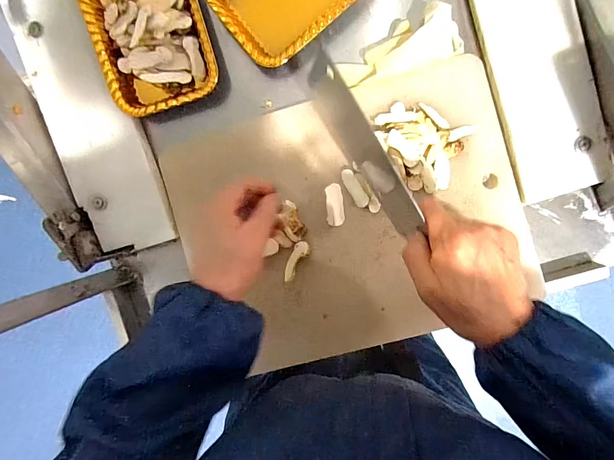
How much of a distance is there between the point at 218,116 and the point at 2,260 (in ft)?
1.038

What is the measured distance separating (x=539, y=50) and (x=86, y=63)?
50.7 cm

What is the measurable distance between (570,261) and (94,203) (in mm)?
564

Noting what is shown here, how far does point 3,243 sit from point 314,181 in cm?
39.4

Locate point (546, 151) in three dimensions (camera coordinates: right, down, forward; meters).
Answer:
(0.262, -0.086, 0.361)

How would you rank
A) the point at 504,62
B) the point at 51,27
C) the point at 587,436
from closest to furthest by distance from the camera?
the point at 587,436
the point at 504,62
the point at 51,27

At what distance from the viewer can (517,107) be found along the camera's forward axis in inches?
14.13

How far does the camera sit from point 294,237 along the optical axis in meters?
0.399

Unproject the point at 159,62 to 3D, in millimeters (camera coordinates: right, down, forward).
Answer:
(-163, -187, 406)

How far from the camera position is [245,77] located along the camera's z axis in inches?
16.79

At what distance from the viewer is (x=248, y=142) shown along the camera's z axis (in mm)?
418

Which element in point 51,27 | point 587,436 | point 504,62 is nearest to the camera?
point 587,436

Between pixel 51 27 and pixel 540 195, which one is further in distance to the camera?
pixel 51 27

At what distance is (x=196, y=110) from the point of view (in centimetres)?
43.6

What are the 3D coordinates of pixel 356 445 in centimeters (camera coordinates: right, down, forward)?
(3.1, 13.1, 21.0)

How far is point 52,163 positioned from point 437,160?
438 mm

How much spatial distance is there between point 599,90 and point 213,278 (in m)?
0.426

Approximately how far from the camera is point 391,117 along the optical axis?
376 mm

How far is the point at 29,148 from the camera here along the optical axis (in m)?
0.406

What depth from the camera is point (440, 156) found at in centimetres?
36.6

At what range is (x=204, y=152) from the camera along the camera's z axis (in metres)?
0.435

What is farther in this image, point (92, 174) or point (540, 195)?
point (92, 174)

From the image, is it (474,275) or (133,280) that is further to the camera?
(133,280)
